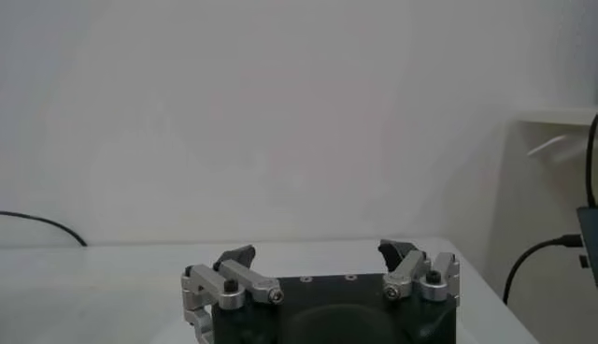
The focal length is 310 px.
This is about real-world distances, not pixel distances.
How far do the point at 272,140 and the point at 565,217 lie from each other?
46.9 cm

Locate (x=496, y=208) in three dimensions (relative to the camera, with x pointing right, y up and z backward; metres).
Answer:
(0.350, -0.056, -0.548)

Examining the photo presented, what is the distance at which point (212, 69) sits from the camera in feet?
1.753

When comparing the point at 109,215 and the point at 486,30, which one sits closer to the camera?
the point at 486,30

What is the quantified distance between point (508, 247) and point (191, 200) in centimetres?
58.9

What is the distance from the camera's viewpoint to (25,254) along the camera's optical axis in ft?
2.026

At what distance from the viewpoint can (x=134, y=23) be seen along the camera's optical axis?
526 millimetres

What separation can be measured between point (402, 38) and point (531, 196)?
32.9cm

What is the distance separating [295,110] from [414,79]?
0.674ft

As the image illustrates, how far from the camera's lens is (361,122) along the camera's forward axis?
21.11 inches

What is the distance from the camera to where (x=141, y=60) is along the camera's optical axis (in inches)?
21.28

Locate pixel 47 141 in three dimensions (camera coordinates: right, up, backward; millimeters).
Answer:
(-497, 70, -594)

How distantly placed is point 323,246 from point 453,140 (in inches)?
11.65

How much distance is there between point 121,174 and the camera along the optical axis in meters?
0.596

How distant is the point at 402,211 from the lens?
0.571 m

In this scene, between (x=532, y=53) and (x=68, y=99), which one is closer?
(x=532, y=53)

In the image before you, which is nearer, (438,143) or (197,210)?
(438,143)

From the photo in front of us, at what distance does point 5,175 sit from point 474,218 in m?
0.922

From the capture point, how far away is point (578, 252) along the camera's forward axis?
43.6 cm

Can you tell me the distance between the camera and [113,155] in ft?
1.933

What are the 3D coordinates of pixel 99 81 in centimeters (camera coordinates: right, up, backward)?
(-36.9, 17.5, -55.7)
